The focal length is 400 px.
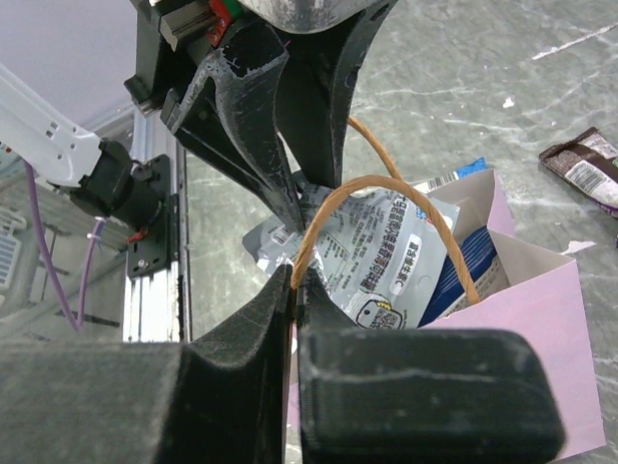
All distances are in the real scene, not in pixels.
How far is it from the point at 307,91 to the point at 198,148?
0.179ft

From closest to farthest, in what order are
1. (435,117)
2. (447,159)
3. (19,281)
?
(447,159), (435,117), (19,281)

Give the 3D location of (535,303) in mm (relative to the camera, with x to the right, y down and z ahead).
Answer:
(96, 30, 165)

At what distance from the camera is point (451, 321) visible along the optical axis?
162 mm

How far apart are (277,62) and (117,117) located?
747 millimetres

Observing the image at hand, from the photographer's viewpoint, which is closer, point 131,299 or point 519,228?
point 519,228

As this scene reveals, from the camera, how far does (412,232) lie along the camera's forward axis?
19.3 centimetres

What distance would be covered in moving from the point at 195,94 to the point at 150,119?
0.63m

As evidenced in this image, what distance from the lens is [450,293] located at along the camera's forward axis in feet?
0.66

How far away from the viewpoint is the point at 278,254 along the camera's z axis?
0.688ft

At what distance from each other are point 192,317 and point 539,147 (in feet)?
1.43

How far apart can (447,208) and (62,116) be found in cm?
43.3

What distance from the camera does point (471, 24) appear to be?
49.7 centimetres

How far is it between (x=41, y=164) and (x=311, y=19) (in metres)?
0.47

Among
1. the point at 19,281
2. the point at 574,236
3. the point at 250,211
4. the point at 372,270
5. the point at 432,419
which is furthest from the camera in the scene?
the point at 19,281

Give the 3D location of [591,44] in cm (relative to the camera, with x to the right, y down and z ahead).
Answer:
(30.9, -20.5, 41.9)

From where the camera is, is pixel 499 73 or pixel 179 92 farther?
pixel 499 73

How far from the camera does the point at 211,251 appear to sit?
0.52 m

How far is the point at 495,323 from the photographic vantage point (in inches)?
6.53

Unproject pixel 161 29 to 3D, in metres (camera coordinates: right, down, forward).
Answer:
(-0.039, -0.054, 0.103)

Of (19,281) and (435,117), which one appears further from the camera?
(19,281)

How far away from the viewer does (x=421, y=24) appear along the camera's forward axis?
1.744 ft

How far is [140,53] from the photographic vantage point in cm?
14.0
